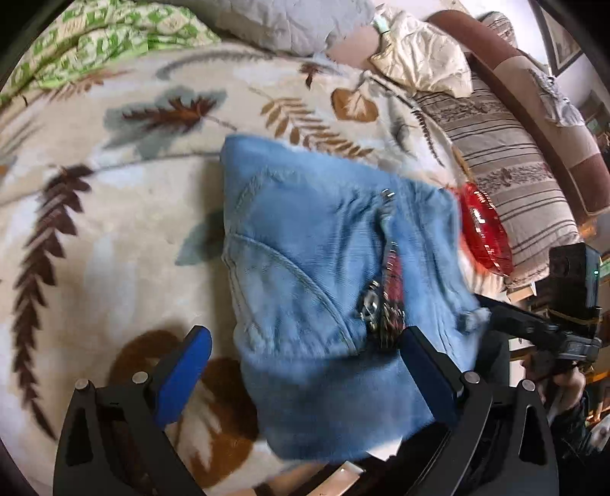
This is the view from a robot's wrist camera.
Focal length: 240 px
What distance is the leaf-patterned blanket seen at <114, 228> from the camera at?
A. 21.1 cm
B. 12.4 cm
B

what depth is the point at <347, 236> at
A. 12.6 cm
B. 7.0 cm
A

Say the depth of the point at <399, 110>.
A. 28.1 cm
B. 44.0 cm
B

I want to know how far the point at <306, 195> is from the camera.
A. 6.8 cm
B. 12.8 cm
B

